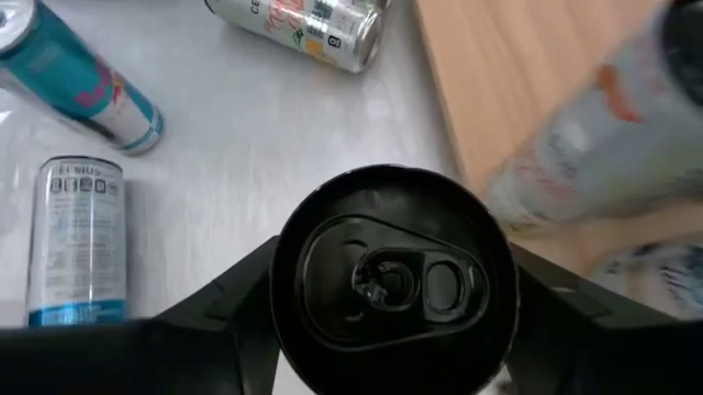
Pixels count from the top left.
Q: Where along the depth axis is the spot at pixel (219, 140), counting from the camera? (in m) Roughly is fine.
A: approximately 0.32 metres
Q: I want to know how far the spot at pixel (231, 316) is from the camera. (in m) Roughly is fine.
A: approximately 0.06 metres
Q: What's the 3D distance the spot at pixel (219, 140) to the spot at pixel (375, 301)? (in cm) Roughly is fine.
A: approximately 28 centimetres
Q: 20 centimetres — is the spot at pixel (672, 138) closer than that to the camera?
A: yes
